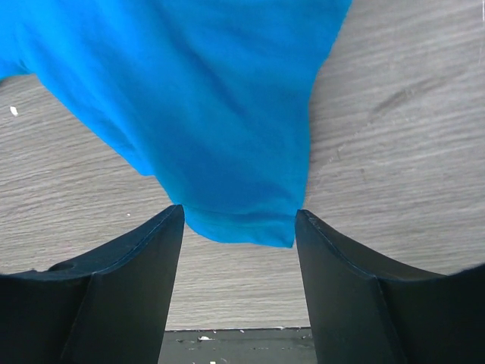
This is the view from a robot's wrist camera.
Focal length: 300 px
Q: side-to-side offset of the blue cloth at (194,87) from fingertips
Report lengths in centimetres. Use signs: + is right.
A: -2.3
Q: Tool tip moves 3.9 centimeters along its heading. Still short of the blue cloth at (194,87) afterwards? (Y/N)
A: Y
